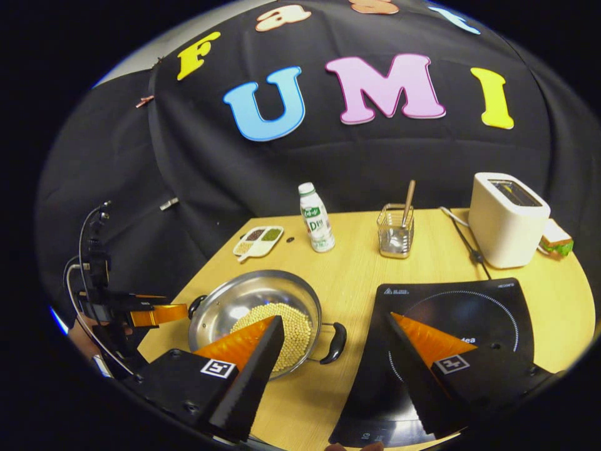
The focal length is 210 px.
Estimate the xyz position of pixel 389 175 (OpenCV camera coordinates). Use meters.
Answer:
(0.324, -0.213, 0.672)

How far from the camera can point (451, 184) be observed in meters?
0.59

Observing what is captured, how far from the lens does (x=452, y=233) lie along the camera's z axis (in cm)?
43.4

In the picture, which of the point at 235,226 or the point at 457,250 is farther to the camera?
the point at 235,226

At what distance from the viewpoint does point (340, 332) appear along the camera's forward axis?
25.0 centimetres

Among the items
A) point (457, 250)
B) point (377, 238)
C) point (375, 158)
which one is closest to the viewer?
point (457, 250)

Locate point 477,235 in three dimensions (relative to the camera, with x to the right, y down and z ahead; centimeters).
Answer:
(43.2, 2.6, 35.6)

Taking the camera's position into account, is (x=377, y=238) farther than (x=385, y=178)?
No

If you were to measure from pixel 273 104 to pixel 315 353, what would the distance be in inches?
33.57

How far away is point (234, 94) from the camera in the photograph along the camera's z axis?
2.011 feet

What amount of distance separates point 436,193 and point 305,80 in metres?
0.69

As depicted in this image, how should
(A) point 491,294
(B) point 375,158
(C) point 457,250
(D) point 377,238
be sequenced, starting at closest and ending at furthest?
(A) point 491,294 → (C) point 457,250 → (D) point 377,238 → (B) point 375,158

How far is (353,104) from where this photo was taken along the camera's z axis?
577mm

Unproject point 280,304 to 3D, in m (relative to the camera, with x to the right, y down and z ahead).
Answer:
(-0.044, 0.173, 0.365)

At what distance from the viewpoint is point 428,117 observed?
49.6 cm

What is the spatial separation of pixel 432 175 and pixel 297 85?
0.63m

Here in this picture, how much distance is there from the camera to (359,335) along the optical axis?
0.29 m

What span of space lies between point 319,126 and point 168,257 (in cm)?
111.0

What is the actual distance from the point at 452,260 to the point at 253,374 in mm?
462

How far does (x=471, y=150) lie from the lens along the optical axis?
0.49 m

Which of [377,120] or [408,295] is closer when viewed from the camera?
[408,295]

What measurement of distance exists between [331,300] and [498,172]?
812 mm

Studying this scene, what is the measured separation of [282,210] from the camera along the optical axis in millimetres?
888
